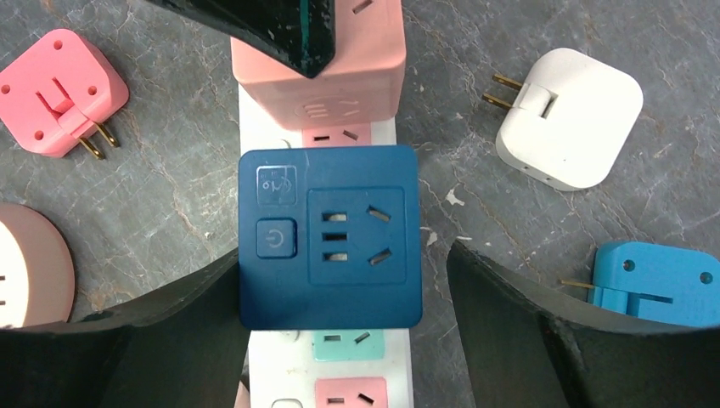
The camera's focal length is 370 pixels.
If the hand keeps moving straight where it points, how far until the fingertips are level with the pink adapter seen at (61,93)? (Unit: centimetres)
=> about 10.0 centimetres
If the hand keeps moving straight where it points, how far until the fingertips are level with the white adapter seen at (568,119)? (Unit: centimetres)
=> about 7.0 centimetres
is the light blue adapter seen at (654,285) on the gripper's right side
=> yes
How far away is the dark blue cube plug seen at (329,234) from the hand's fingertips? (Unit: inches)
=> about 1.3 inches
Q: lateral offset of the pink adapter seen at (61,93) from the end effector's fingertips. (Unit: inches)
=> left 6.6 inches
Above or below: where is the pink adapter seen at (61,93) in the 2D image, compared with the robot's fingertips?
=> above
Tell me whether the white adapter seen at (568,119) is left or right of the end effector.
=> right
